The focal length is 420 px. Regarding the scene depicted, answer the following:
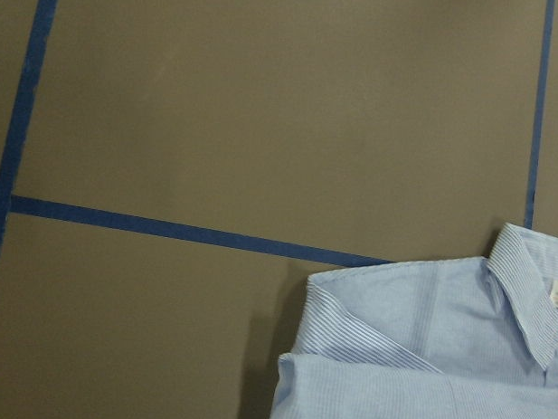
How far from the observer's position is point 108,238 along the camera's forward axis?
10.26 inches

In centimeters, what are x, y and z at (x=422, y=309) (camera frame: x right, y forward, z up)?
(10.9, 31.9, -7.6)

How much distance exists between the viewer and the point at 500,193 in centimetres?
35.8

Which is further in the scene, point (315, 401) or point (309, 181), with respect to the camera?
point (309, 181)

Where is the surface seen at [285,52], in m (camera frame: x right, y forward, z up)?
(0.004, 0.301, 0.112)

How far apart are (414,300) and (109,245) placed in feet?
0.723

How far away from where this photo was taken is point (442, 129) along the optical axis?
342mm

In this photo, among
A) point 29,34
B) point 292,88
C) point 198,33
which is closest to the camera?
point 29,34

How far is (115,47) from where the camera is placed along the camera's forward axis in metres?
0.265

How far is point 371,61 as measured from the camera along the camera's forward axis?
0.323 metres

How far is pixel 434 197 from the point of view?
337 mm

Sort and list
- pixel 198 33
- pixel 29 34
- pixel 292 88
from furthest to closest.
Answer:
pixel 292 88, pixel 198 33, pixel 29 34

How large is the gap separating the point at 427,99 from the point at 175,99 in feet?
0.647

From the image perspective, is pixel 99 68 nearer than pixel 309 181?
Yes

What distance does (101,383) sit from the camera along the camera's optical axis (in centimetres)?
25.7

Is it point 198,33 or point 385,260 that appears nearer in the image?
point 198,33

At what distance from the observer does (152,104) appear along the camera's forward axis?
27.1 centimetres

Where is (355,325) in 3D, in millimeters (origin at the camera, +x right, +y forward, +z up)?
(53, 288, -79)

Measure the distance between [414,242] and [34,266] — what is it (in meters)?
0.264

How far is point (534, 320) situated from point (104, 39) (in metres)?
0.385

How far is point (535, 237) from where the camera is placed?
1.180ft

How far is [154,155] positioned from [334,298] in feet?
0.503

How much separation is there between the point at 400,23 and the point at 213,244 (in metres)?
0.225
